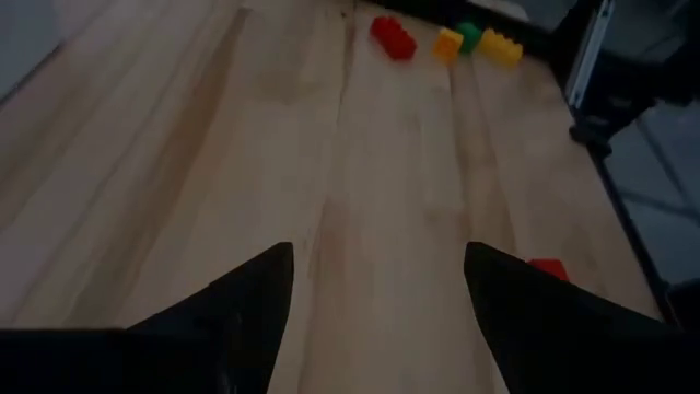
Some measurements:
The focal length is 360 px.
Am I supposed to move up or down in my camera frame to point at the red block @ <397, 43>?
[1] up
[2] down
[1]
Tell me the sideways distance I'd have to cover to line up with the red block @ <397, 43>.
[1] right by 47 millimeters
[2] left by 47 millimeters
[1]
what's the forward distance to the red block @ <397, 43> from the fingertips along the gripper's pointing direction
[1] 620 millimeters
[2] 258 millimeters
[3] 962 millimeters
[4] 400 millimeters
[4]
